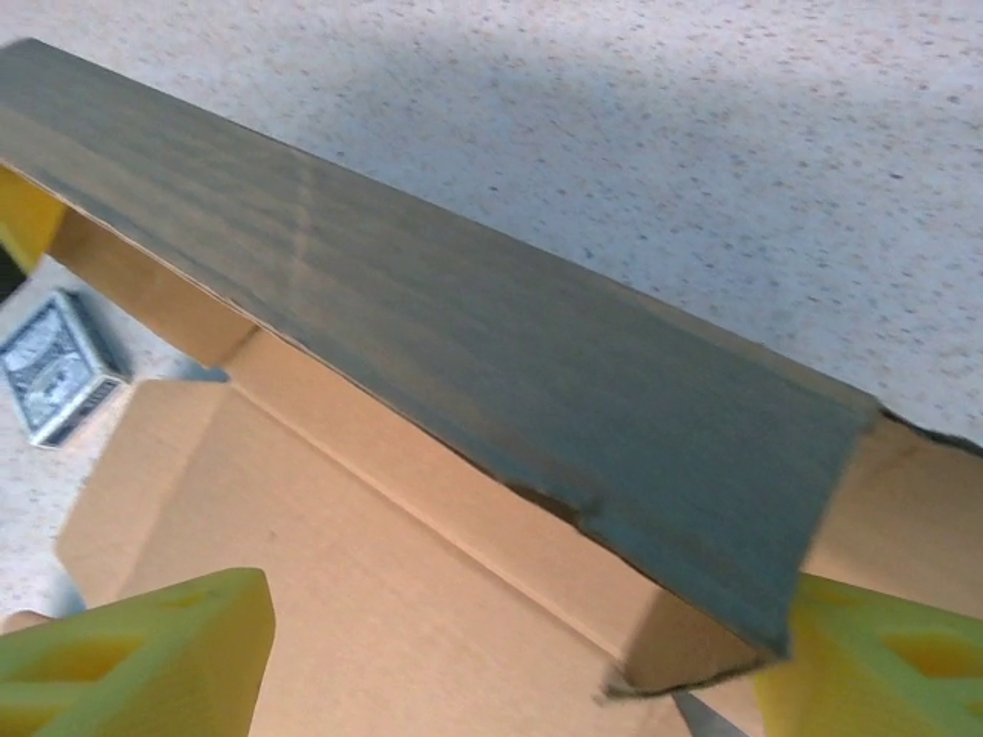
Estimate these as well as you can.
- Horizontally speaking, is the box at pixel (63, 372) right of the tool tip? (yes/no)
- no
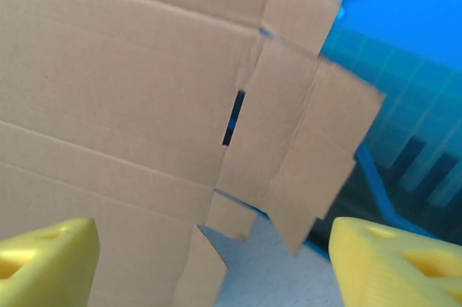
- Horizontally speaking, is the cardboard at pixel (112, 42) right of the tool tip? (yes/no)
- no
